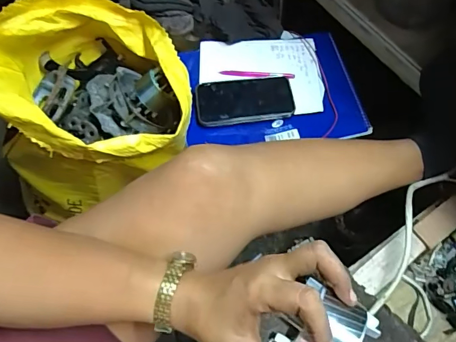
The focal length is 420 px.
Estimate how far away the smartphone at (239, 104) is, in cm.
71.5
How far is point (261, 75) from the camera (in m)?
0.74
